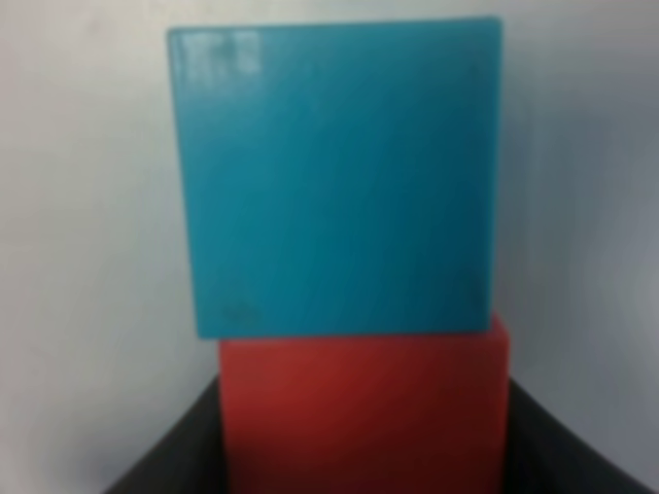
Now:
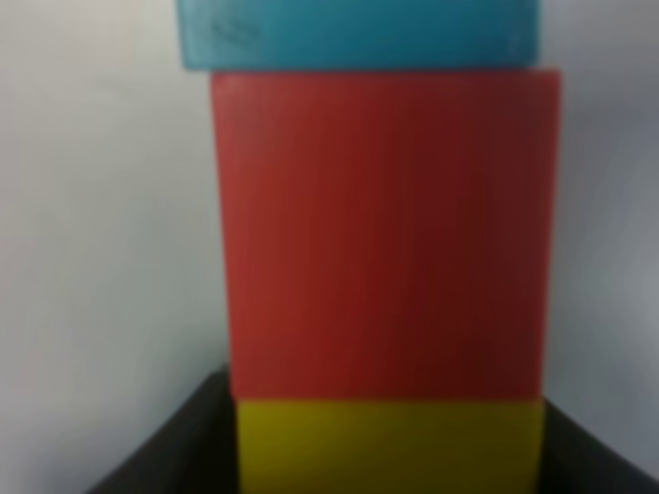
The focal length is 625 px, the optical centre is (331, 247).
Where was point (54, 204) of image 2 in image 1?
[79, 365]
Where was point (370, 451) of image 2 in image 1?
out of view
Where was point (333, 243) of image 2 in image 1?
[317, 440]
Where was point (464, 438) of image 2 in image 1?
out of view
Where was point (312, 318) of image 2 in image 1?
out of view
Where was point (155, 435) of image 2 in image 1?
on the gripper
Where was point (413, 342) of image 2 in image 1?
out of view
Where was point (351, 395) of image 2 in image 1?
out of view
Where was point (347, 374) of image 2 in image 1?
out of view
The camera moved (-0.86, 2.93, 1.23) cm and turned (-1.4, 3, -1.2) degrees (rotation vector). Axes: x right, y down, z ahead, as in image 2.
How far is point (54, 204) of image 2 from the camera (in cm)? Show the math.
Match in image 1: (79, 365)
Lens distortion: small
With the camera's turn undone = (79, 365) rotated by (1.4, -3, 1.2) degrees = (39, 346)
Shift in y = 346 - 204 = 142 px
Pixels from centre = 346 - 247 = 99 px
Depth = (focal length * move down - pixels from centre * move ahead) / shift = (625 * 2.93 - 99 * 1.23) / 142 = (1831.25 - 121.77) / 142 = 1709.48 / 142 = 12.0 cm
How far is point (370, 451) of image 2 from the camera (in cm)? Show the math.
Match in image 1: out of view, so can't triangulate
Depth ~ 9.9 cm
